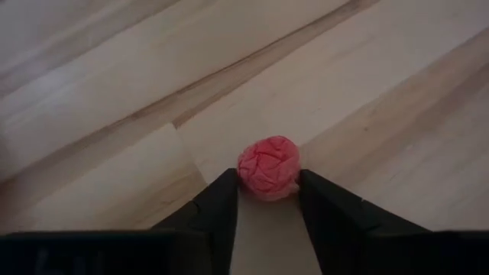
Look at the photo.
What's the straight-line gap from fingertip to the small red raspberry (cm)? Just the number.
Answer:
1.2
